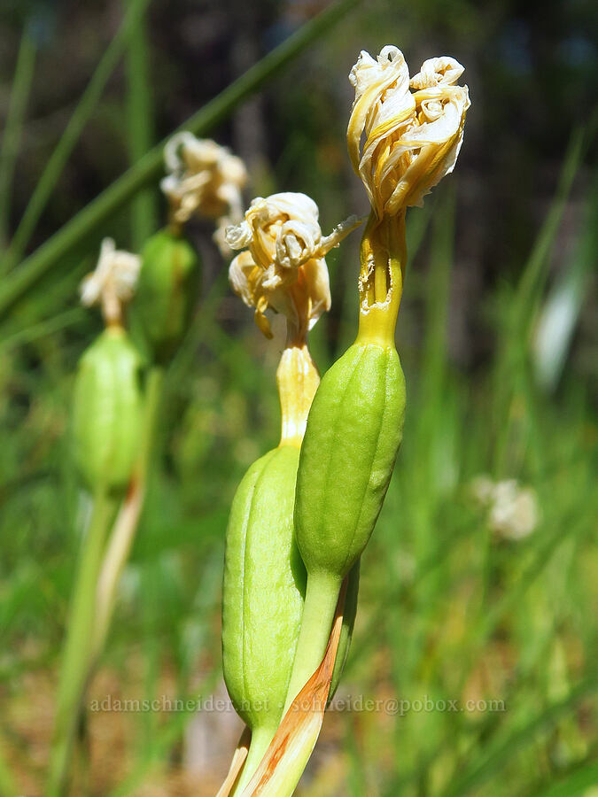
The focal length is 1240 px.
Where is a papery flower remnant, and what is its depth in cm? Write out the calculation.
Pixel: (404, 127)
Opposite edges: (392, 215), (397, 47)
Size in pixels = sqrt((397 - 392)^2 + (215 - 47)^2) = 168 px
Physical size: about 2.1 cm
Distance from the camera = focal length * physical size / size in pixels = 1240 * 2.1 / 168 = 15.5 cm
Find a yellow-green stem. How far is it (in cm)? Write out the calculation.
Pixel: (313, 629)
Opposite edges: (283, 714), (329, 574)
Size in pixels = sqrt((329 - 283)^2 + (714 - 574)^2) = 147 px
Physical size: about 1.8 cm
Distance from the camera = focal length * physical size / size in pixels = 1240 * 1.8 / 147 = 15.2 cm
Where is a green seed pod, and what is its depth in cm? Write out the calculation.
Pixel: (342, 482)
Opposite edges: (286, 705), (374, 341)
Size in pixels = sqrt((374 - 286)^2 + (705 - 341)^2) = 374 px
Physical size: about 4.7 cm
Distance from the camera = focal length * physical size / size in pixels = 1240 * 4.7 / 374 = 15.6 cm
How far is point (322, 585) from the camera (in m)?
0.16
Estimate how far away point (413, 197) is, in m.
0.16
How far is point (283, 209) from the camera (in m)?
0.17
